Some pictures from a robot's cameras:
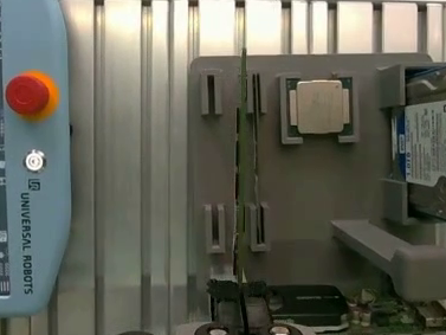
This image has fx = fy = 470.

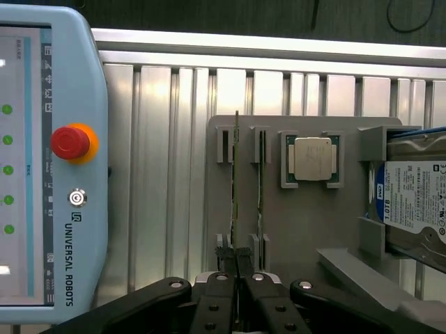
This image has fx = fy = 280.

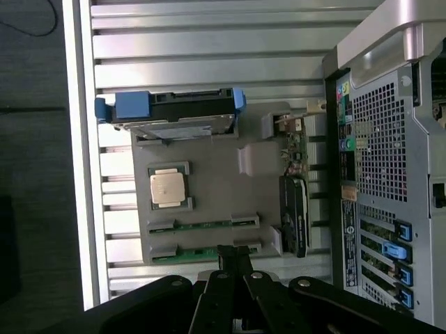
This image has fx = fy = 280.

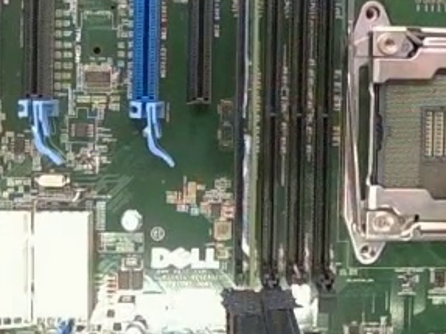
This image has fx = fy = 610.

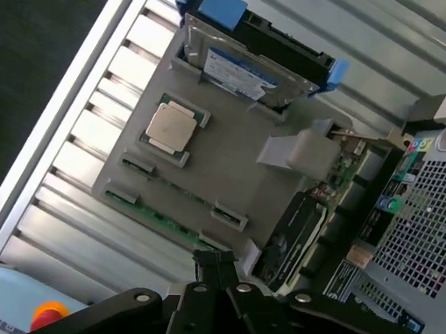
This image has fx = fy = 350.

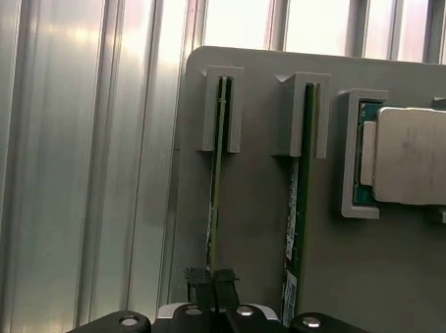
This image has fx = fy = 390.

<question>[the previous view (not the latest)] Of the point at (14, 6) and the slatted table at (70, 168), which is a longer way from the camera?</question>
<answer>Measured from the camera, the farther of the point at (14, 6) and the slatted table at (70, 168) is the point at (14, 6).</answer>
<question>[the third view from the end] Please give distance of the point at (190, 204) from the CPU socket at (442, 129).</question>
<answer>Measured in 3D, the distance from the point at (190, 204) to the CPU socket at (442, 129) is 10.3cm.</answer>
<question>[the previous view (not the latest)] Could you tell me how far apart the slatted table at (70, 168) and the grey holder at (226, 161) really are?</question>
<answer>The segment joining the slatted table at (70, 168) and the grey holder at (226, 161) has a length of 16.9cm.</answer>
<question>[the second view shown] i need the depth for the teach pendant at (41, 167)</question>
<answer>The teach pendant at (41, 167) appears at a camera distance of 25.3cm.</answer>
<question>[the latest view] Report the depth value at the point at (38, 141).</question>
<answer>The picture puts the point at (38, 141) at a depth of 17.9cm.</answer>
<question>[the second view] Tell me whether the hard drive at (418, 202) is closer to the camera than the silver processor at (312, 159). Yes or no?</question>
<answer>yes</answer>
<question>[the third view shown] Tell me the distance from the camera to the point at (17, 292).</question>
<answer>The scene depth at the point at (17, 292) is 121.6cm.</answer>
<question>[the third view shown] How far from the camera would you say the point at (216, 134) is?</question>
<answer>The point at (216, 134) appears at a camera distance of 33.5cm.</answer>
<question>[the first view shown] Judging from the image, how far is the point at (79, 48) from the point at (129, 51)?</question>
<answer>Going straight from the point at (79, 48) to the point at (129, 51) covers 4.2cm.</answer>
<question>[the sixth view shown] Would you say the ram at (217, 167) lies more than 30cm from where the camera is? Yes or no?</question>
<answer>no</answer>
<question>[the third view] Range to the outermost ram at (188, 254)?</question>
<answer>In camera coordinates, the outermost ram at (188, 254) has a depth of 36.0cm.</answer>
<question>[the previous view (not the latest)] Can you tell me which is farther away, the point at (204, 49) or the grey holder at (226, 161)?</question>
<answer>Out of the point at (204, 49) and the grey holder at (226, 161), the one further from the camera is the grey holder at (226, 161).</answer>
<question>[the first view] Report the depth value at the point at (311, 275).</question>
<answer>The point at (311, 275) is at a depth of 40.1cm.</answer>
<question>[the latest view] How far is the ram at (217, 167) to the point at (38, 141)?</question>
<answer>A string stretched from the ram at (217, 167) to the point at (38, 141) would measure 8.9cm.</answer>
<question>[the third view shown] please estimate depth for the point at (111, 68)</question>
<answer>The point at (111, 68) appears at a camera distance of 37.1cm.</answer>
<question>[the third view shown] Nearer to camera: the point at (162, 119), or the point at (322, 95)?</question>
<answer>Of the point at (162, 119) and the point at (322, 95), the camera is closer to the point at (162, 119).</answer>
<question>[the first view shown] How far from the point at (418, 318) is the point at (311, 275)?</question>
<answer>The direct distance between the point at (311, 275) and the point at (418, 318) works out to 9.1cm.</answer>
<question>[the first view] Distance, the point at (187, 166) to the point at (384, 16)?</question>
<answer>The direct distance between the point at (187, 166) and the point at (384, 16) works out to 21.4cm.</answer>
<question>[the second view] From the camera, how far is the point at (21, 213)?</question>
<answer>The point at (21, 213) lies at roughly 25.5cm from the camera.</answer>
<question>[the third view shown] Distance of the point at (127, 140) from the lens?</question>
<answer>In camera coordinates, the point at (127, 140) has a depth of 37.4cm.</answer>
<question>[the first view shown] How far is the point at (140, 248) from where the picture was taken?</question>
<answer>From the lens, the point at (140, 248) is about 39.9cm away.</answer>
